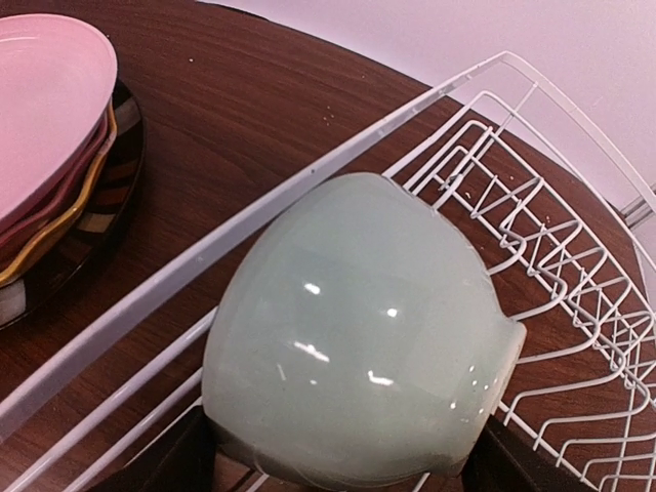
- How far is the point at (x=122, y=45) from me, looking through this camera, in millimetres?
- Approximately 261 millimetres.
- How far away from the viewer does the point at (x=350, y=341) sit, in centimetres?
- The camera is 7.4 centimetres from the point at (x=350, y=341).
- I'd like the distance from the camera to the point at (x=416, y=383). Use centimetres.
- That's 7.2 centimetres.
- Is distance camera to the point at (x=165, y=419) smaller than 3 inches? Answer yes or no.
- No.
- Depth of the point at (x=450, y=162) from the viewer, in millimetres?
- Roughly 304 millimetres from the viewpoint.
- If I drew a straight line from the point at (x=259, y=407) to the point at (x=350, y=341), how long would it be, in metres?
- Roughly 0.027 metres.
